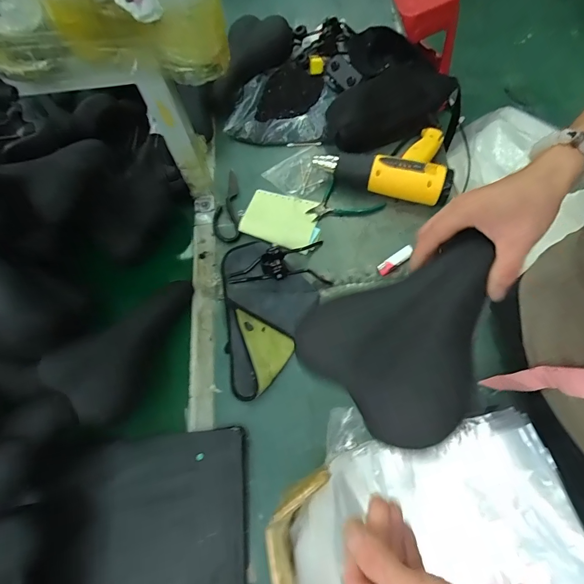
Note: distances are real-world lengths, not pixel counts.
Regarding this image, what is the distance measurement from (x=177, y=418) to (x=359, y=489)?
32.3 centimetres

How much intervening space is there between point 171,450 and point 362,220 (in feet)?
1.695

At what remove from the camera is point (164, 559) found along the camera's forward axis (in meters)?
0.503

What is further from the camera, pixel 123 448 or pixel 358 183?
pixel 358 183

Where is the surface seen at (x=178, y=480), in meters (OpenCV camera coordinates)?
(-0.162, 0.271, 0.540)

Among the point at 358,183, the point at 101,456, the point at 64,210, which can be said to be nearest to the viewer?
the point at 101,456

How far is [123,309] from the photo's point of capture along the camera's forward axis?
2.090ft

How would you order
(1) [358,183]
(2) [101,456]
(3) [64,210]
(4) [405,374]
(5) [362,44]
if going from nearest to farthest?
1. (4) [405,374]
2. (2) [101,456]
3. (3) [64,210]
4. (1) [358,183]
5. (5) [362,44]

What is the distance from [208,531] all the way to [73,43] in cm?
64.3

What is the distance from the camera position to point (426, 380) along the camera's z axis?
300 mm

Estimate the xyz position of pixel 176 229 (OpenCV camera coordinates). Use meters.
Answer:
(-0.231, -0.126, 0.746)

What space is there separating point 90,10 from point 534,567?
2.516 feet

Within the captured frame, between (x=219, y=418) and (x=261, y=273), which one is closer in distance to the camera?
(x=219, y=418)

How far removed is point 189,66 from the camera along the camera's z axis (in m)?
0.495

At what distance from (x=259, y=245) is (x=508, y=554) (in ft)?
1.826

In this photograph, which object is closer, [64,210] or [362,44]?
[64,210]

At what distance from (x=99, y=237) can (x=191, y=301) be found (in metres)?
0.204

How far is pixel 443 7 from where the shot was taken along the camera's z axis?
1494mm

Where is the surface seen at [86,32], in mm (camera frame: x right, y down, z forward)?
(-242, -306, 441)

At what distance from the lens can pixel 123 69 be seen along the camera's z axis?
0.489 meters

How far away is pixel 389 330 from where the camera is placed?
312 millimetres

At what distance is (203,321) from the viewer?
2.125 ft

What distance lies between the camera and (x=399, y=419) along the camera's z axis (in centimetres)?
29.2
